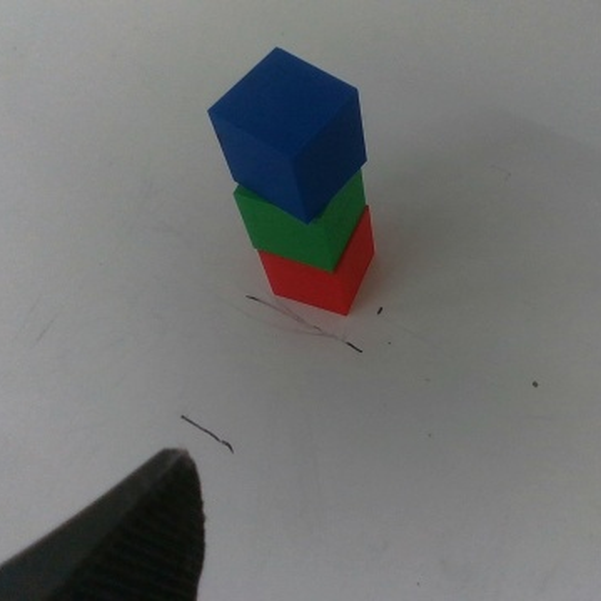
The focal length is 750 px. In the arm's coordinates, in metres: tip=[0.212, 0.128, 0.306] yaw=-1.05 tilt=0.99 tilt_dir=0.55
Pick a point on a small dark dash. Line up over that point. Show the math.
Small dark dash: pixel (206, 431)
Where the gripper would land: below the image
Offset right in the image ≈ -0.127 m
Offset up in the image ≈ 0.155 m
Image right, in the arm's axes = (cos(yaw), sin(yaw)) = (cos(-1.05), sin(-1.05)) = (0.498, -0.867)
Image up, in the arm's axes = (-sin(yaw), cos(yaw)) = (0.867, 0.498)
Move = offset right · image right + offset up · image up = -0.127 · (0.498, -0.867) + 0.155 · (0.867, 0.498) = (0.071, 0.187) m
Goal = tip + move = (0.212, 0.128) + (0.071, 0.187) = (0.283, 0.315) m
Length of the move = √(0.071² + 0.187²) = 0.200 m
Lined up already (within 0.02 m)? 0.200 ≥ 0.02, so no
